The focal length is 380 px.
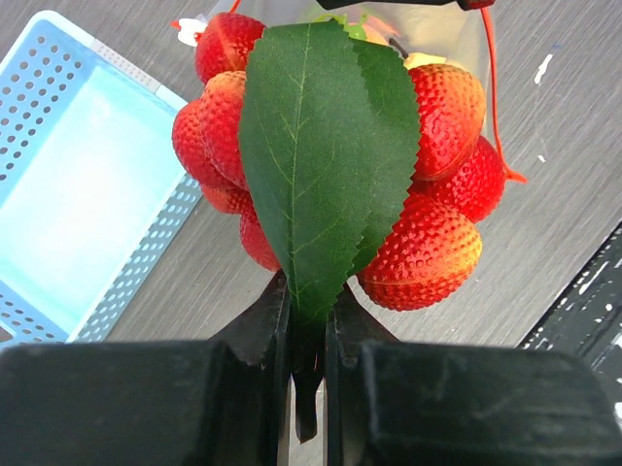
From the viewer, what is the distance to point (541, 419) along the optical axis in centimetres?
3.0

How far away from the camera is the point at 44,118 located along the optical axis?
1.363 feet

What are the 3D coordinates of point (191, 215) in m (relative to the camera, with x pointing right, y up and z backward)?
(-0.130, 0.021, -0.414)

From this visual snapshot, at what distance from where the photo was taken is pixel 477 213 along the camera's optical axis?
0.130 m

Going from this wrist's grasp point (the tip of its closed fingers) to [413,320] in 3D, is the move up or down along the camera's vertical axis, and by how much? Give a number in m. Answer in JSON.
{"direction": "down", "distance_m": 0.071}

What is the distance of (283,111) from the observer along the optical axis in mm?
90

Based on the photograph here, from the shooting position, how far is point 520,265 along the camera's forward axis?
379 millimetres

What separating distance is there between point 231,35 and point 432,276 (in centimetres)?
11.2

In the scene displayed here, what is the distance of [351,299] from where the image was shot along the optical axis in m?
0.110

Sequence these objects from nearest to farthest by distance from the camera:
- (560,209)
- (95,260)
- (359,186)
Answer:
(359,186) < (560,209) < (95,260)

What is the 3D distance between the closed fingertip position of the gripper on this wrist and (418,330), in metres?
0.274

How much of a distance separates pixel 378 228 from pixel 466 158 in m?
0.042

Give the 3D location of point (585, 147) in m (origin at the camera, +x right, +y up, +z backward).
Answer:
(0.274, 0.088, -0.377)

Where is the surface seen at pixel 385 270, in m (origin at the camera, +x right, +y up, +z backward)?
(0.020, -0.010, -0.103)

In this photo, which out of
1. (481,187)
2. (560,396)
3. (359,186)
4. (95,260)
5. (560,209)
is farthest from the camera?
(95,260)

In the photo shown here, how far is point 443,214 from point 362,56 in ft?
0.153

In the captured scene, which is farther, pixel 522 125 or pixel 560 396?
pixel 522 125

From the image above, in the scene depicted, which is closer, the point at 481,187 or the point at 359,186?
the point at 359,186

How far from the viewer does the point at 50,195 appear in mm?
429

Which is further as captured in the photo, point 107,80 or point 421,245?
point 107,80

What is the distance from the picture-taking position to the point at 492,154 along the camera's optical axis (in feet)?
0.407

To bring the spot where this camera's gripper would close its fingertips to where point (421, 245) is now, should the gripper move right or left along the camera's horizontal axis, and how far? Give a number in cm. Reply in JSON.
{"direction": "right", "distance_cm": 3.1}

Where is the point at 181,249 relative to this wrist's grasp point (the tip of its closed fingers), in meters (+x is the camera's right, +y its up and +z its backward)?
(-0.139, 0.000, -0.265)

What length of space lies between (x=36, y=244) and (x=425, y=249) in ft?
1.554

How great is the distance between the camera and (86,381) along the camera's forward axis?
32 mm

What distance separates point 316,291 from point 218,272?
1.071ft

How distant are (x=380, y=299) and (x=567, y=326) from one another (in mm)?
356
